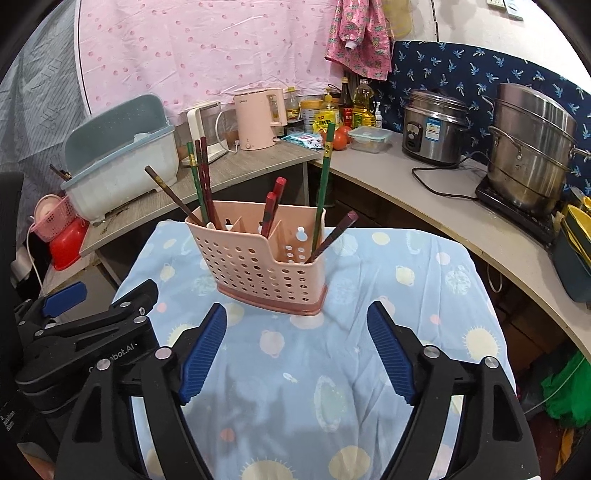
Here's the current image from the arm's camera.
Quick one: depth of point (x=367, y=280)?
14.0 in
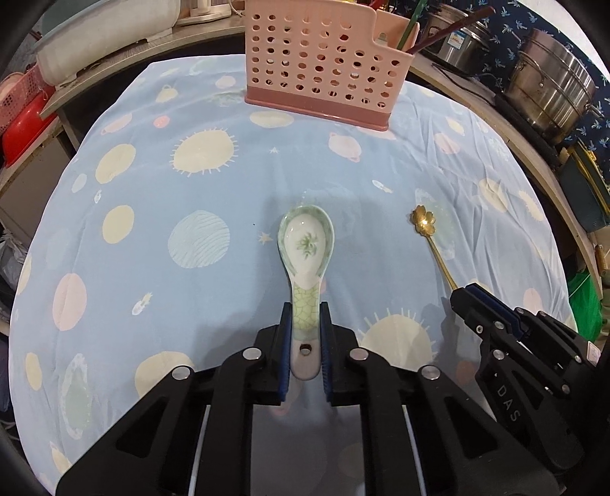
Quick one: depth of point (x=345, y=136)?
8.9 in
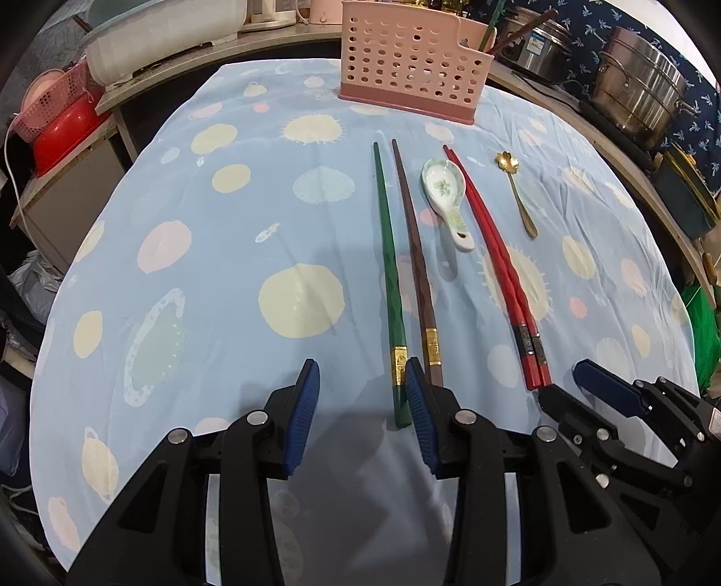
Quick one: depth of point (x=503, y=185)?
9.0 in
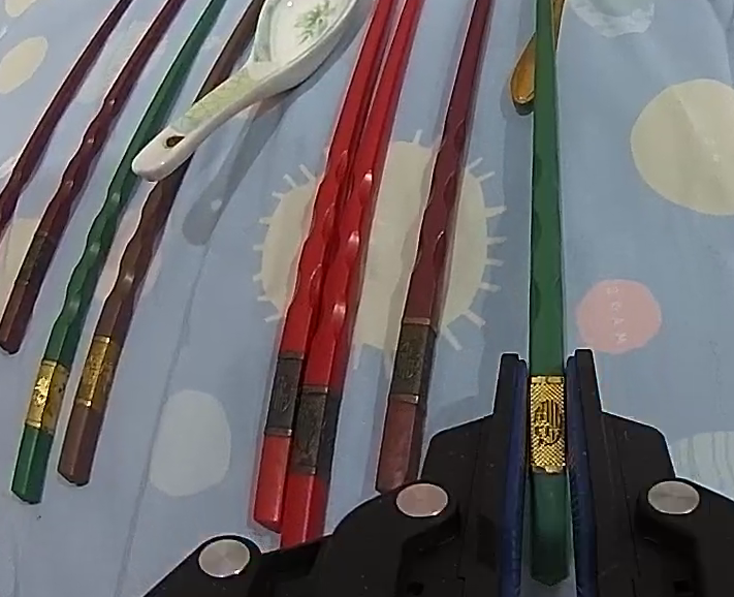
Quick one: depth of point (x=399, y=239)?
6.4 in
